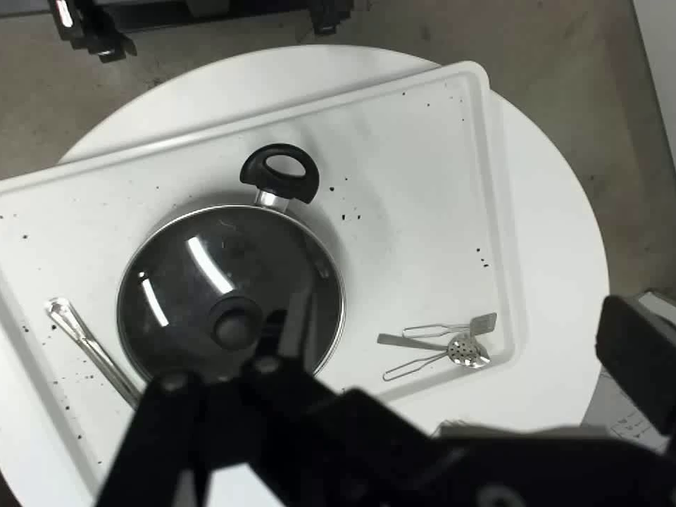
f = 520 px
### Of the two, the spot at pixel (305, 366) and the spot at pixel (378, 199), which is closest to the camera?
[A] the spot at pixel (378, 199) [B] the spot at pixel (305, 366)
B

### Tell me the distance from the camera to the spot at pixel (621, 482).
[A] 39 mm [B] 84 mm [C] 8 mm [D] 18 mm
B

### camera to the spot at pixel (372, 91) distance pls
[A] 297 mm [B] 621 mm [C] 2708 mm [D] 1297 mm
B

